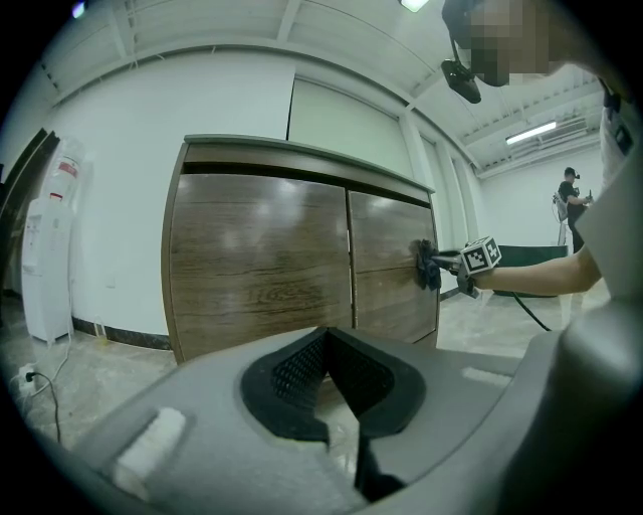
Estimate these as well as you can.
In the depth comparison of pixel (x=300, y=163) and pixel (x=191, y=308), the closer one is pixel (x=191, y=308).
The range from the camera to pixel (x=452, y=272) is 14.0 inches.
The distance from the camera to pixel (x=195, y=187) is 8.6 inches.
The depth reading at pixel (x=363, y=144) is 50.7 inches.
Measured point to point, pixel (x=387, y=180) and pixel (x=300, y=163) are 10.1 inches apart.
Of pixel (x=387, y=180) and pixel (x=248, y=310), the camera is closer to pixel (x=248, y=310).
